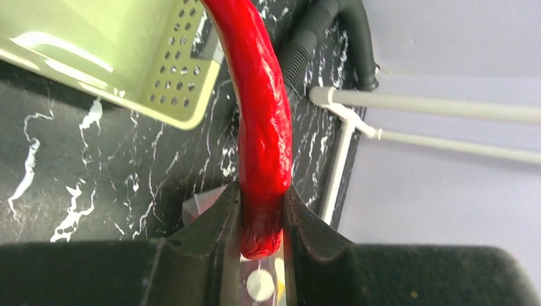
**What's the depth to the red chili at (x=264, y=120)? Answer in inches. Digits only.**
4.4

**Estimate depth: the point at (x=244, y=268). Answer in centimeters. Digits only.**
28.7

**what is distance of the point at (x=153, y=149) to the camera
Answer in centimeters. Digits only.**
30.2

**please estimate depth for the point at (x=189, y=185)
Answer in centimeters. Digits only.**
35.1

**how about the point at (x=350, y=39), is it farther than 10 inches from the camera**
yes

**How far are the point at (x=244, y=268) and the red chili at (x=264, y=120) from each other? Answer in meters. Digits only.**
0.219

